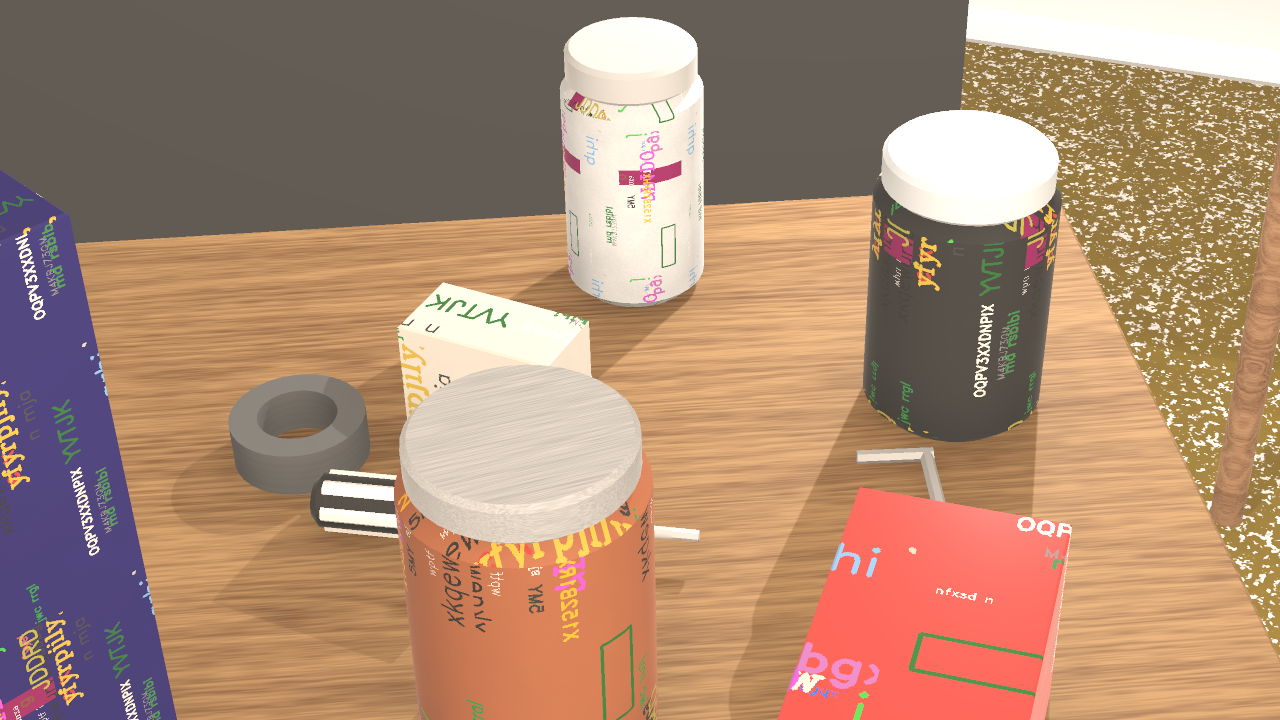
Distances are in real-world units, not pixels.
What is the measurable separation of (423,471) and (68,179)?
2.185 feet

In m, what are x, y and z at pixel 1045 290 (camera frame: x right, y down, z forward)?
(0.157, -0.027, 0.791)

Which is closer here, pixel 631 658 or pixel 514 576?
pixel 514 576

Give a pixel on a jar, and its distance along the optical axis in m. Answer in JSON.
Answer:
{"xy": [528, 549], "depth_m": 0.604}

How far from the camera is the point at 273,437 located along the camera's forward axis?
801mm

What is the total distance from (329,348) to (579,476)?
303 mm

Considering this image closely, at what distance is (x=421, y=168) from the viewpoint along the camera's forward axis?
1.216 m

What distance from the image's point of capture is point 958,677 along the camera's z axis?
1.976 feet

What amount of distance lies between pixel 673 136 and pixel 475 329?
0.439 ft

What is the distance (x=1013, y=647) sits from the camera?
2.008 ft

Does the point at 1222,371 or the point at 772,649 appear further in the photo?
the point at 1222,371

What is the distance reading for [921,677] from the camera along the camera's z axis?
23.72 inches

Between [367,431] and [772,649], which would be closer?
[772,649]

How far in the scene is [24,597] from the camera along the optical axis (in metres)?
0.598

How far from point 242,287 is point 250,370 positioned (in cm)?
6.6

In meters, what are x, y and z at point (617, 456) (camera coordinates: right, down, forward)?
(-0.007, 0.029, 0.614)

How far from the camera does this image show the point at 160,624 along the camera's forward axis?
743 mm

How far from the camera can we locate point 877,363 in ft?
2.679
